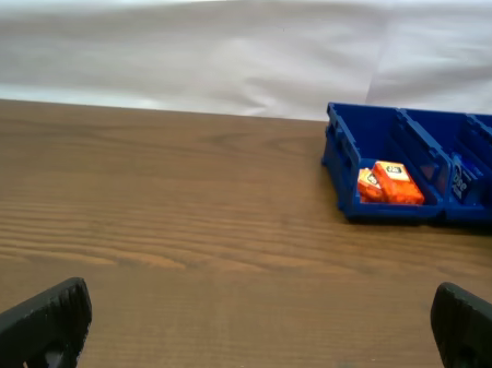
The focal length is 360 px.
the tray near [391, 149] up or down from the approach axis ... Down
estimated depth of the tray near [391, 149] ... 468 millimetres
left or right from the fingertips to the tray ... Right
